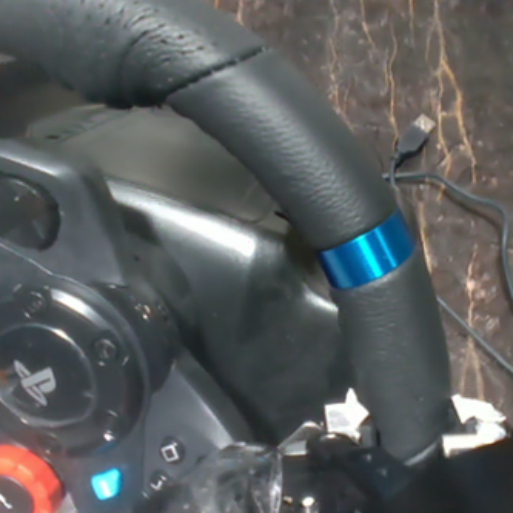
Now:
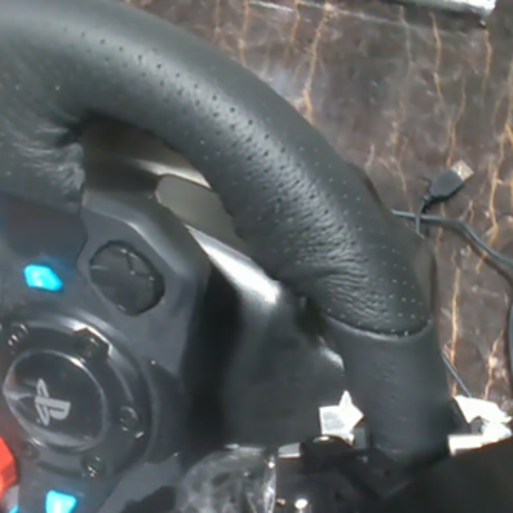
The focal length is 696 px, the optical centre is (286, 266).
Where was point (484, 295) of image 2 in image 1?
[450, 222]
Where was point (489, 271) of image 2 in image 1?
[449, 202]
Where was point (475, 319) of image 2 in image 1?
[445, 248]
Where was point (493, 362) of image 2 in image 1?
[471, 285]
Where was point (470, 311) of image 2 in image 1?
[439, 241]
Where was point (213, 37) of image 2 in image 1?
hidden
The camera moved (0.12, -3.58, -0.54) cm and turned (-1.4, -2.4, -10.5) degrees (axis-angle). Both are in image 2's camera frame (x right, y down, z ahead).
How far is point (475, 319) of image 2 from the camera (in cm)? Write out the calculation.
In image 1: (445, 248)
Lens distortion: small
With the camera's turn undone = (445, 248) rotated by (1.4, 2.4, 10.5) degrees = (478, 263)
Parallax in y = 263 - 319 = -56 px
Pixels from centre = 263 - 266 = -3 px
Depth = (focal length * move down - pixels from centre * move ahead) / parallax = (696 * (-3.58) - (-3) * (-0.54)) / (-56) = (-2491.68 - 1.62) / (-56) = -2493.3 / (-56) = 44.5 cm
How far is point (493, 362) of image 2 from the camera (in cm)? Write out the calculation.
In image 1: (471, 285)
Lens distortion: small
With the camera's turn undone = (471, 285) rotated by (1.4, 2.4, 10.5) degrees = (497, 305)
Parallax in y = 305 - 362 = -57 px
Pixels from centre = 305 - 266 = 39 px
Depth = (focal length * move down - pixels from centre * move ahead) / parallax = (696 * (-3.58) - 39 * (-0.54)) / (-57) = (-2491.68 - (-21.06)) / (-57) = -2470.62 / (-57) = 43.3 cm
